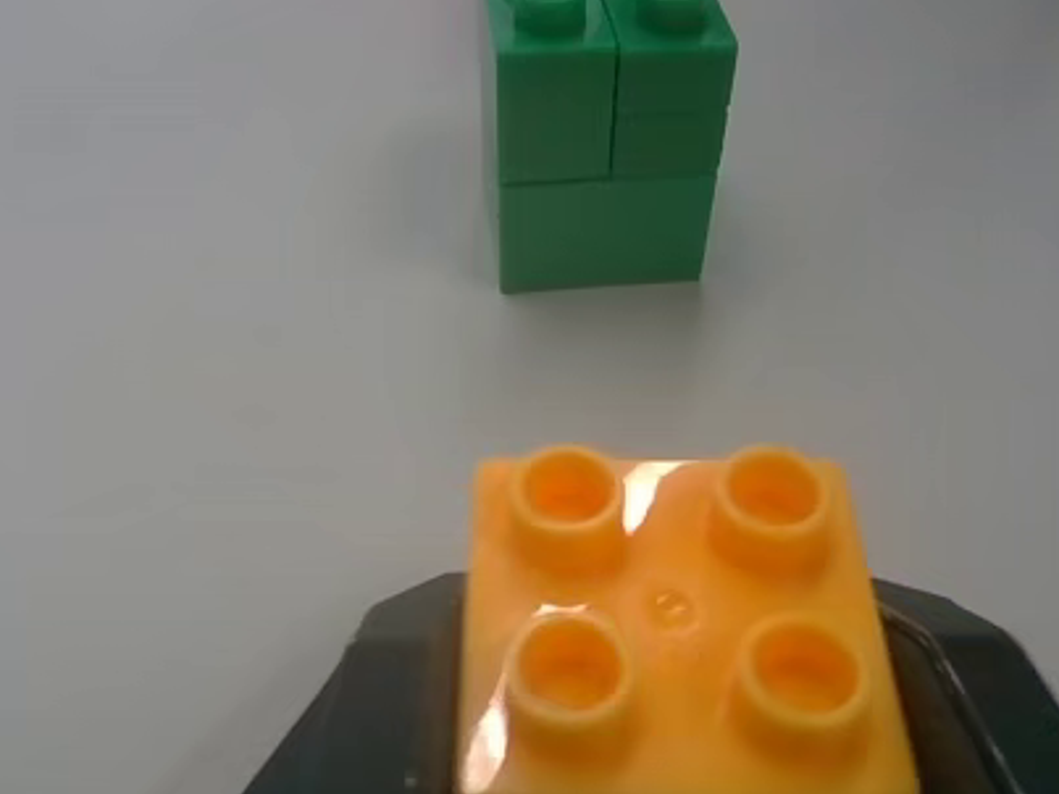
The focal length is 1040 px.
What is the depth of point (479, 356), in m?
0.143
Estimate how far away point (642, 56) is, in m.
0.128
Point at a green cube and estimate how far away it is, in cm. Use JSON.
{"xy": [550, 67], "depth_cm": 12.8}
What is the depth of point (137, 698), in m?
0.107
